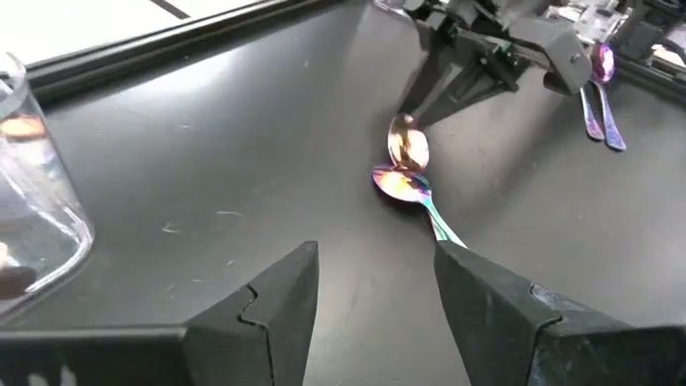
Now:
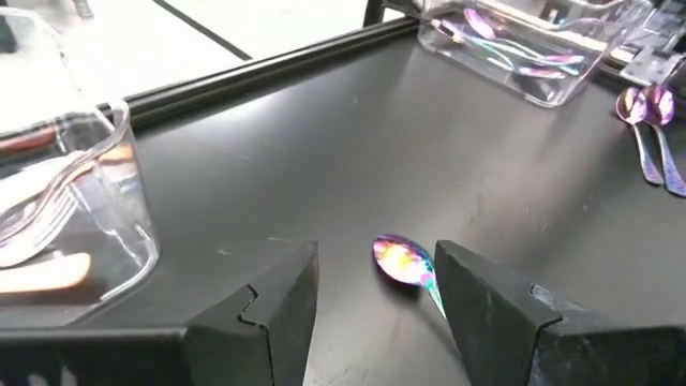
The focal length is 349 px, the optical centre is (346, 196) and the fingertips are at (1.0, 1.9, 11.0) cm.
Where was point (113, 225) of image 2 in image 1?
[33, 209]
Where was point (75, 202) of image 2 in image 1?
out of view
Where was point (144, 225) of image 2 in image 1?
[72, 207]
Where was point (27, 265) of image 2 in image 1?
out of view
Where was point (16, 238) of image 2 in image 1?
out of view
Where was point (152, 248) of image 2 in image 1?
[85, 231]
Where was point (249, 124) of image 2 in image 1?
[188, 92]
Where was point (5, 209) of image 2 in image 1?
out of view
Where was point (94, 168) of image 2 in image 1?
[4, 146]
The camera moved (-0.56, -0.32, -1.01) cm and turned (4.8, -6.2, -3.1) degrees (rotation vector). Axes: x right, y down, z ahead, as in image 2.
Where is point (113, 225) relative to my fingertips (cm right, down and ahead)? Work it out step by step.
In image 1: (33, 209)
Lens distortion: small
With the camera's turn undone = (33, 209) rotated by (-4.8, 6.2, 3.1) degrees = (93, 221)
Shift in x = 93 - 113 = -20 px
Pixels from centre = 93 - 346 = -253 px
Depth = (focal length × move right - pixels from centre × move ahead) / shift = (349 × (-0.56) - (-253) × (-1.01)) / (-20) = (-195.44 - 255.53) / (-20) = -450.97 / (-20) = 22.5 cm
Right of the camera ≈ -15.2 cm
Down from the camera ≈ 1.9 cm
Offset = (right, down, depth) - fingertips = (-15.2, 1.9, 22.5) - (1.0, 1.9, 11.0) = (-16.2, 0.0, 11.5) cm
Would the fingertips close on that exact spot? no
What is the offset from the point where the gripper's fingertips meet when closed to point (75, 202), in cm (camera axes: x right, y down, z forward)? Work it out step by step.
In image 1: out of view, so can't triangulate
Depth ≈ 21.7 cm
Right of the camera ≈ -17.1 cm
Down from the camera ≈ 0.4 cm
Offset = (right, down, depth) - fingertips = (-17.1, 0.4, 21.7) - (1.0, 1.9, 11.0) = (-18.1, -1.5, 10.7) cm
Would the fingertips close on that exact spot? no
